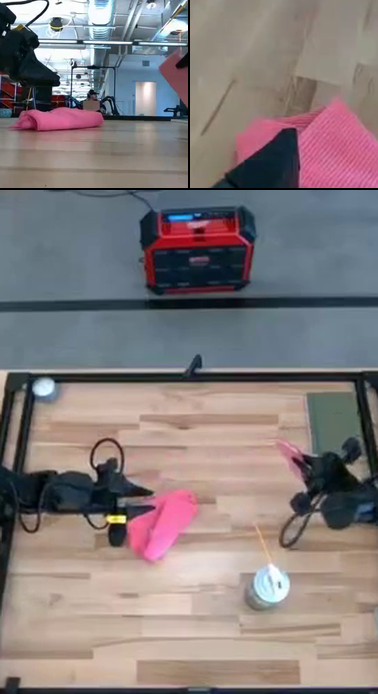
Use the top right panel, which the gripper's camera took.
- Could you estimate how far the spot at column 294, row 68 is from the camera? (Unit: inches) Format: JSON
- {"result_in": 11.4}
- Say the depth of the spot at column 219, row 76. (Unit: inches) Format: JSON
- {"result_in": 10.8}
- Camera distance of the spot at column 250, row 16? (Unit: inches) Format: JSON
- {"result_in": 13.2}
- Which lies at the greater depth: the spot at column 287, row 78 or the spot at column 269, row 19? Format: JSON
- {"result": "spot at column 269, row 19"}
- Determine the distance from the spot at column 353, row 27 to the spot at column 287, row 78. (Unit: inches) Format: JSON
- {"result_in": 3.9}
- Nearer to camera: the spot at column 317, row 145, or the spot at column 353, row 27? Format: JSON
- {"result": "spot at column 317, row 145"}
- If I drew a straight line from the spot at column 219, row 76 to the spot at column 269, row 19, how long would it be? (Unit: inches) Format: JSON
- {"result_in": 3.5}
